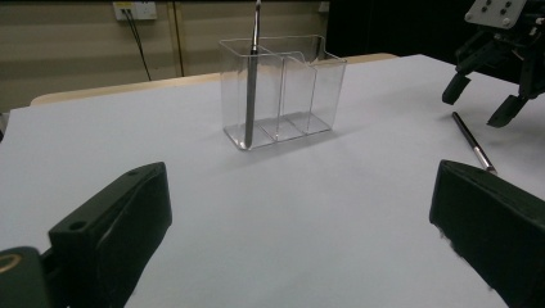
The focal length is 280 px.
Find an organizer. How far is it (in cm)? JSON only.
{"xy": [300, 71], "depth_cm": 27.6}
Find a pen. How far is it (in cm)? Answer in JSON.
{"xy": [480, 152], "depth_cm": 31.8}
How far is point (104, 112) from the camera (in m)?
0.352
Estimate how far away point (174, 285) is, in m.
0.171
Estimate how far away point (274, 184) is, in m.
0.256
